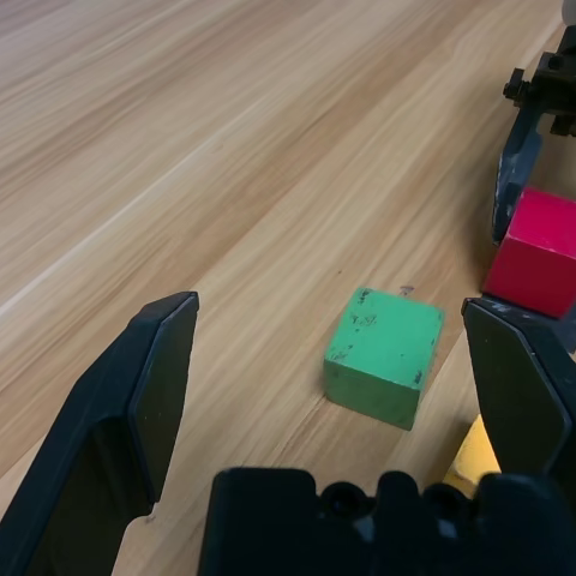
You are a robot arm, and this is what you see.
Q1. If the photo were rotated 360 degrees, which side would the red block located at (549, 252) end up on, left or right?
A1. right

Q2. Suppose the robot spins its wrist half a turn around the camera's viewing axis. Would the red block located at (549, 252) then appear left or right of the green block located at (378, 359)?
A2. left

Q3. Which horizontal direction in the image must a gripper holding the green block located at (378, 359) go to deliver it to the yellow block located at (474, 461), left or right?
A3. right

